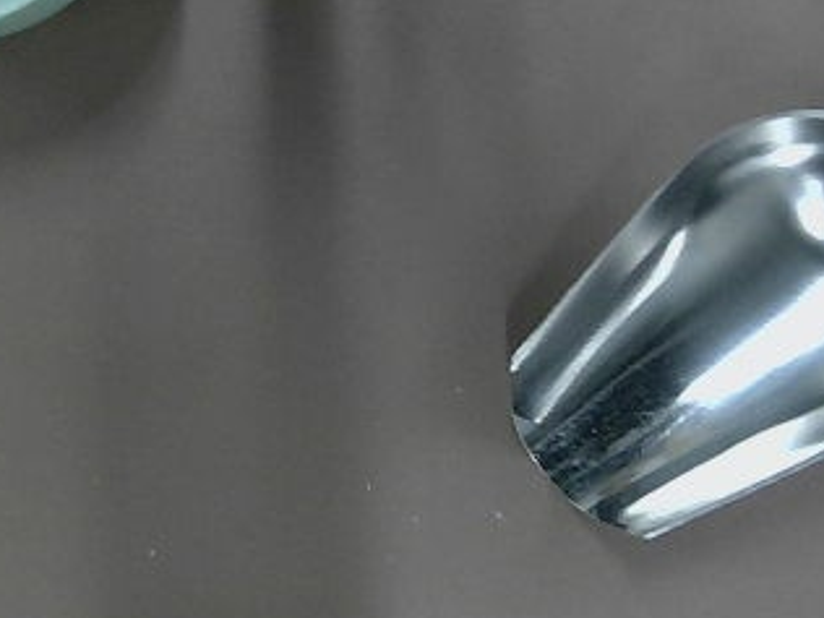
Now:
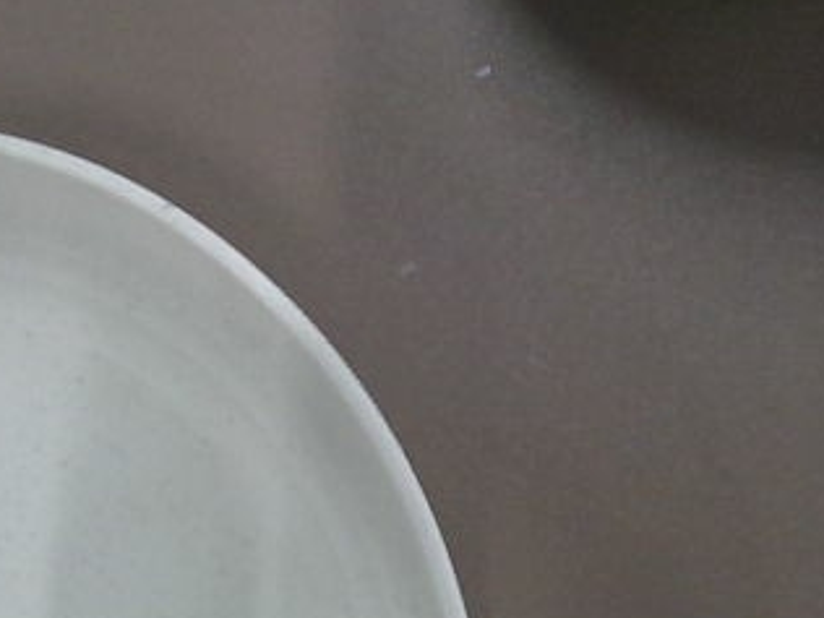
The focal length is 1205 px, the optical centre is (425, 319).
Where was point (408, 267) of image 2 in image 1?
out of view
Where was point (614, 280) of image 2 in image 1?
out of view
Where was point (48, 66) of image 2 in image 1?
out of view
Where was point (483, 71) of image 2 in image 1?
out of view
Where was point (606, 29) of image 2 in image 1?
out of view
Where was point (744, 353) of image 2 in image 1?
out of view
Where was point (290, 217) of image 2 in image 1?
out of view
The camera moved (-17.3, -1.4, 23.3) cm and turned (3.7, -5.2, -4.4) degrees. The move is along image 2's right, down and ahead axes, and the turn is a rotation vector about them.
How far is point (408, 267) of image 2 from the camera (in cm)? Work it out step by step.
Same point in image 1: out of view, so can't triangulate
Depth by eye ≈ 19.6 cm
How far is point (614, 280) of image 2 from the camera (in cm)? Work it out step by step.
Same point in image 1: out of view, so can't triangulate
Depth by eye ≈ 19.2 cm
